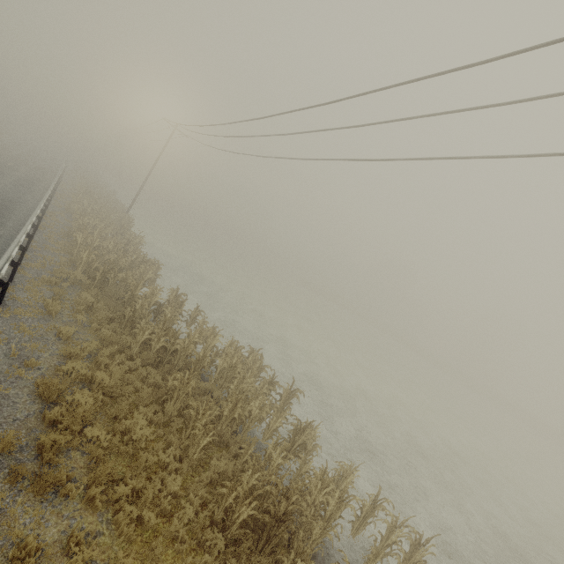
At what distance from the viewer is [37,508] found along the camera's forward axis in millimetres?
5305

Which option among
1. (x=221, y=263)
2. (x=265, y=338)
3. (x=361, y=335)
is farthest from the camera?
(x=361, y=335)

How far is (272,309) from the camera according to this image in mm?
32125

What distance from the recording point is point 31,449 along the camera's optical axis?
247 inches

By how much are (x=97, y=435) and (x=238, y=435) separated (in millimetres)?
4051

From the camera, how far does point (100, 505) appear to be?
5832 mm

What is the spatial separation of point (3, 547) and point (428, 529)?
43.5ft

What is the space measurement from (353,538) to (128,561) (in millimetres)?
6763

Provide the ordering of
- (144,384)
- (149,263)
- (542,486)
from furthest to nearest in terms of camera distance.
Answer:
(542,486)
(149,263)
(144,384)

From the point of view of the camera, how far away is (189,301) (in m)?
20.7

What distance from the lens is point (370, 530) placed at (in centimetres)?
952

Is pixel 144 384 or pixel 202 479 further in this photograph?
pixel 144 384

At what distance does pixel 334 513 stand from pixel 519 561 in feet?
36.7

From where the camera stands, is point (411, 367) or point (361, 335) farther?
point (361, 335)

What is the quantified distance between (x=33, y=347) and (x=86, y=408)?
334 cm

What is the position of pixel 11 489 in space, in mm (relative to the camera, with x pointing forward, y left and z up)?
(5469, 5238, -4025)

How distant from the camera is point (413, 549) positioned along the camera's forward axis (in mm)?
8195

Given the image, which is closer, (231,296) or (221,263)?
(231,296)

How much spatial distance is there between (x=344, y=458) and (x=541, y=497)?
1972 cm

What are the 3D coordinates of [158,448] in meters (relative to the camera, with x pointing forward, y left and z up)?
(7.89, 3.46, -4.65)

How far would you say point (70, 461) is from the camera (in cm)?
639
